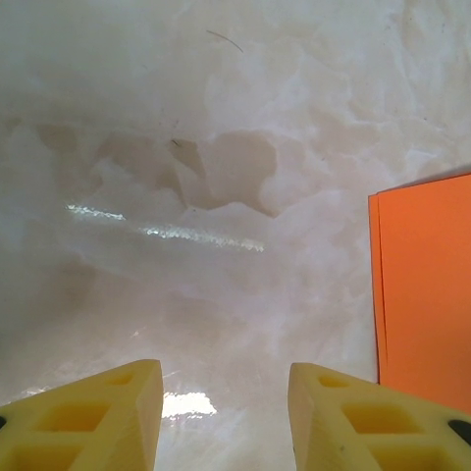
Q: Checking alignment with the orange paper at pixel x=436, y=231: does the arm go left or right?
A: Right
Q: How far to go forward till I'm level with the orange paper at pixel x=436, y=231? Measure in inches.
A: 3.9 inches
